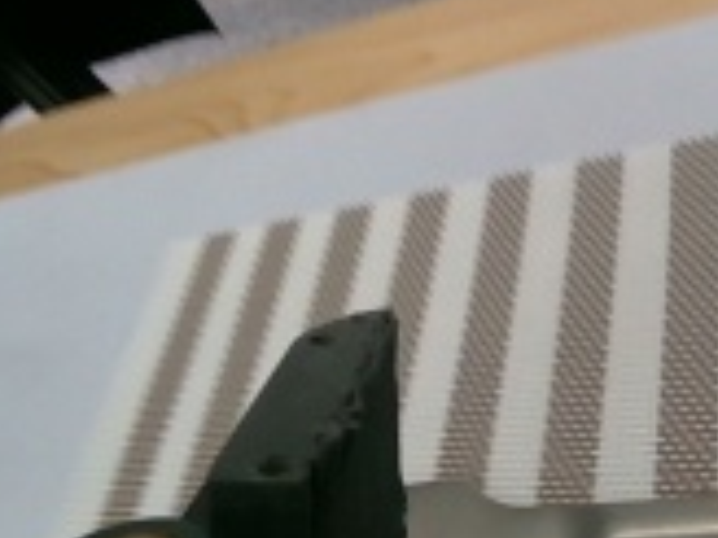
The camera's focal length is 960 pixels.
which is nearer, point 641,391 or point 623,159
Point 641,391

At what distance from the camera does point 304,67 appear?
Approximately 0.354 metres

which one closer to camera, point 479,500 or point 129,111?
Point 479,500

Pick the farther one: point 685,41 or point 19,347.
Point 19,347

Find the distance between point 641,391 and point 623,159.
Approximately 0.062 metres

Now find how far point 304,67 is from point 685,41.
Approximately 0.163 metres

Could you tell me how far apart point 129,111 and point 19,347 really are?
Approximately 0.135 metres

